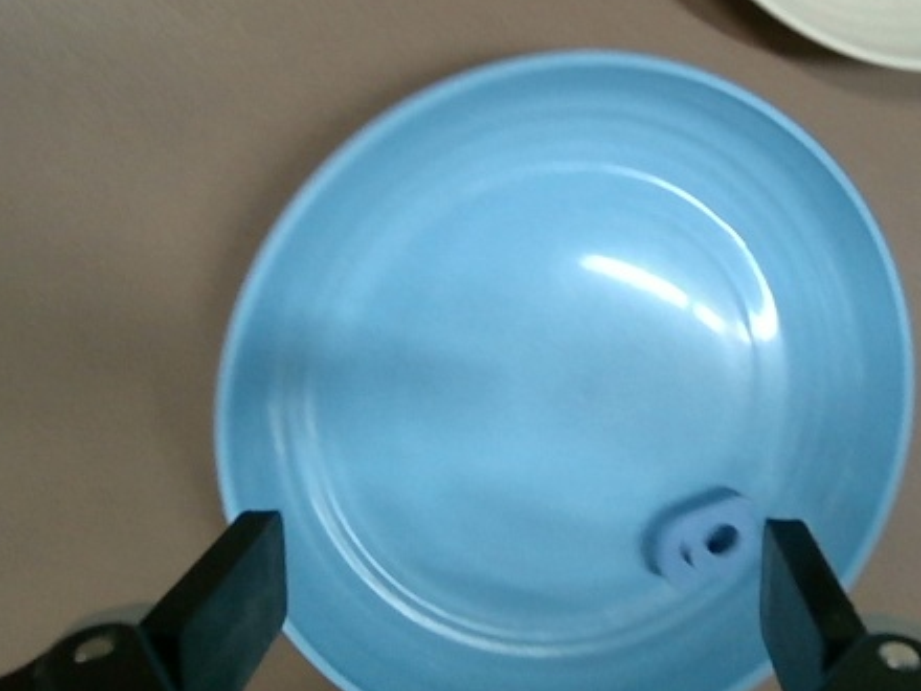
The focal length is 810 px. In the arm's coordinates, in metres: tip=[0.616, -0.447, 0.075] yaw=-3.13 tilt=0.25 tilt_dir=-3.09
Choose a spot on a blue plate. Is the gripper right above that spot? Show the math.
Blue plate: at (423, 369)
Spot straight below the gripper: (475, 442)
Offset right in the picture: about -0.015 m
Offset up in the picture: about 0.023 m
Picture right, in the arm's axes = (cos(yaw), sin(yaw)) = (cos(-3.13), sin(-3.13)) = (-1.000, -0.012)
Picture up, in the arm's axes = (-sin(yaw), cos(yaw)) = (0.012, -1.000)
Move = offset right * picture right + offset up * picture up = -0.015 * (-1.000, -0.012) + 0.023 * (0.012, -1.000) = (0.015, -0.023) m
Target = tip + move = (0.616, -0.447) + (0.015, -0.023) = (0.631, -0.470) m
Length of the move = sqrt(0.015^2 + (-0.023)^2) = 0.027 m
Lined up (within 0.02 m)? 0.027 >= 0.02, so no
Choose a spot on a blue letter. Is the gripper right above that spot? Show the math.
Blue letter: at (698, 535)
Spot straight below the gripper: (475, 442)
Offset right in the picture: about 0.068 m
Offset up in the picture: about -0.034 m
Picture right, in the arm's axes = (cos(yaw), sin(yaw)) = (cos(-3.13), sin(-3.13)) = (-1.000, -0.012)
Picture up, in the arm's axes = (-sin(yaw), cos(yaw)) = (0.012, -1.000)
Move = offset right * picture right + offset up * picture up = 0.068 * (-1.000, -0.012) + (-0.034) * (0.012, -1.000) = (-0.068, 0.033) m
Target = tip + move = (0.616, -0.447) + (-0.068, 0.033) = (0.548, -0.414) m
Length of the move = sqrt((-0.068)^2 + 0.033^2) = 0.076 m
Lined up (within 0.02 m)? 0.076 >= 0.02, so no
